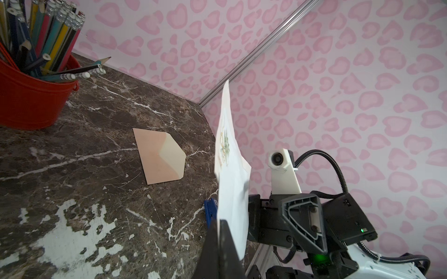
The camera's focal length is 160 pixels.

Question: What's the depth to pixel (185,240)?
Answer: about 392 mm

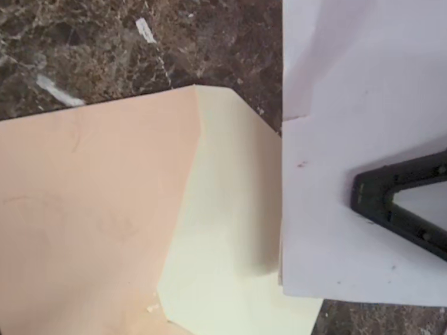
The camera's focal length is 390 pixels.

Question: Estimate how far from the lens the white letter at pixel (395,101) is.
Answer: about 170 mm

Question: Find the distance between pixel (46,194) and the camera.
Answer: about 135 mm

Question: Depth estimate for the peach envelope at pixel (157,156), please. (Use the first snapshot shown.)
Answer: about 455 mm

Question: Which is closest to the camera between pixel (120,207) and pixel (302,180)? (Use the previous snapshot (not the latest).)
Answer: pixel (120,207)

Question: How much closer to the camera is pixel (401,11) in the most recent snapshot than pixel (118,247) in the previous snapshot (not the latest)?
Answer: 116 mm

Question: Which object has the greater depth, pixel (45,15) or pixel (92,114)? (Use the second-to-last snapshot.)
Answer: pixel (92,114)

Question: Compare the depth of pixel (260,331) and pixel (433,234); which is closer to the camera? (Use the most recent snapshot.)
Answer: pixel (433,234)

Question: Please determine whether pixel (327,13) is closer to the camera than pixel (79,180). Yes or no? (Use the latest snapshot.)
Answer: no

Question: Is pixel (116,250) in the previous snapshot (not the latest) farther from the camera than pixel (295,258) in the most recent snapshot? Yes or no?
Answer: yes

